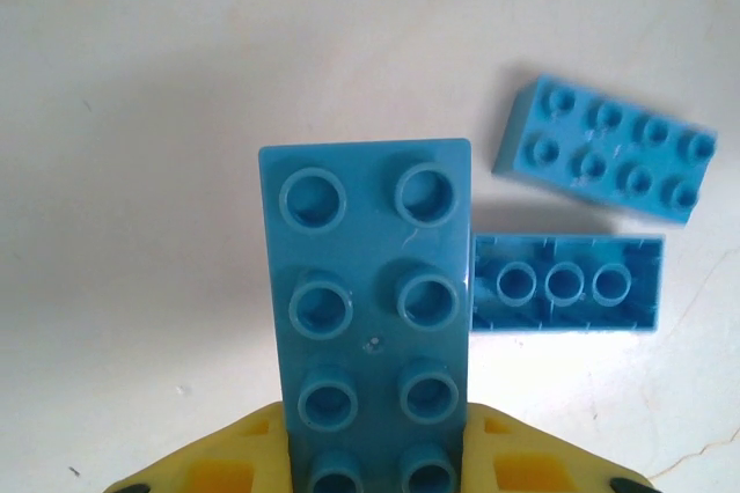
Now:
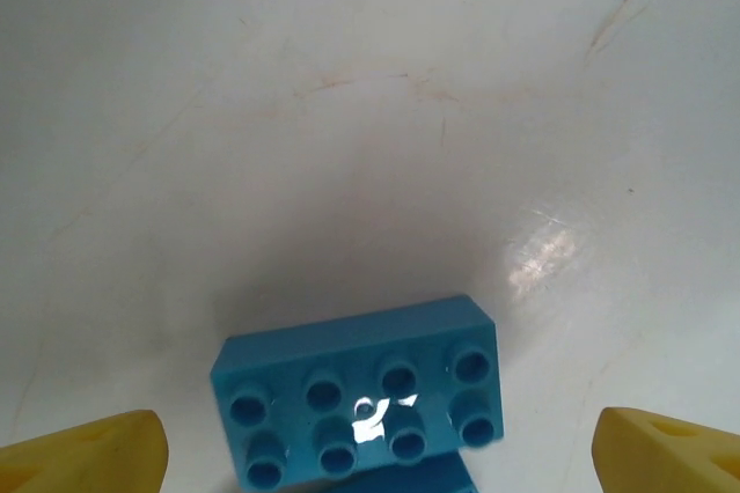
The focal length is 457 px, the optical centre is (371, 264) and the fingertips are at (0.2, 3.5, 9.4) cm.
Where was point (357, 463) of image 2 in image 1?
[601, 179]
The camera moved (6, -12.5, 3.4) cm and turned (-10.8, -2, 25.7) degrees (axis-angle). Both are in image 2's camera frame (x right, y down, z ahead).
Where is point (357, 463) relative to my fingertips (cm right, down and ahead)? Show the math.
Same point in image 1: (601, 179)
Lens distortion: small
Without the rotation = (601, 179) rotated by (10.8, 2, -25.7) degrees = (554, -21)
Parallax in y = -21 - 463 = -484 px
Pixels from centre = -21 - 264 = -285 px
Depth = (focal length × move down - pixels from centre × move ahead) / parallax = (457 × (-12.5) - (-285) × 3.4) / (-484) = (-5712.5 - (-969)) / (-484) = -4743.5 / (-484) = 9.8 cm
Right of the camera = (x - centre x) × depth / focal length = (357 - 371) × 9.8 / 457 = -0.3 cm
Down from the camera = (y - centre y) × depth / focal length = (463 - 264) × 9.8 / 457 = 4.3 cm
From the fingertips = (right, down, depth) - fingertips = (-0.3, 4.3, 9.8) - (0.2, 3.5, 9.4) = (-0.5, 0.8, 0.4) cm
Between the fingers? yes
